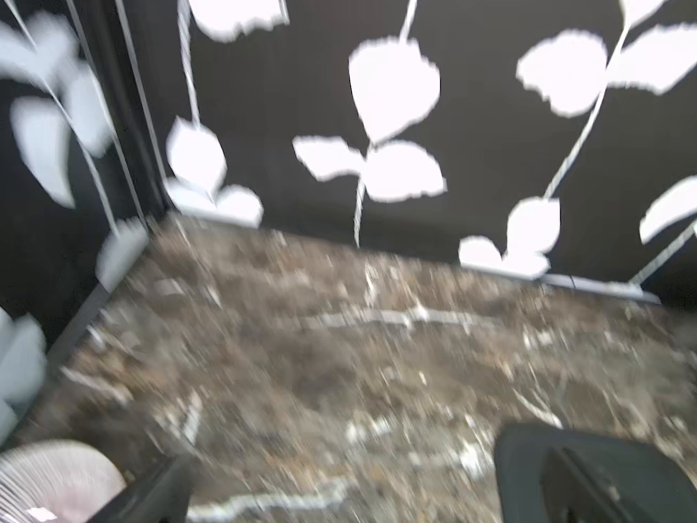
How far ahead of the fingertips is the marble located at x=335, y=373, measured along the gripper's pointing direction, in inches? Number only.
9.5

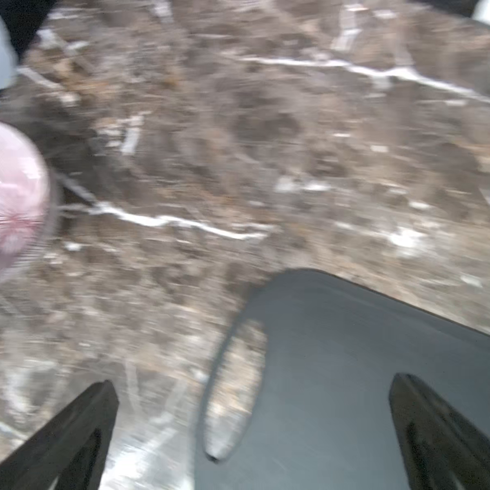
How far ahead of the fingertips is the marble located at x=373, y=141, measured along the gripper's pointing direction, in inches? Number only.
8.7

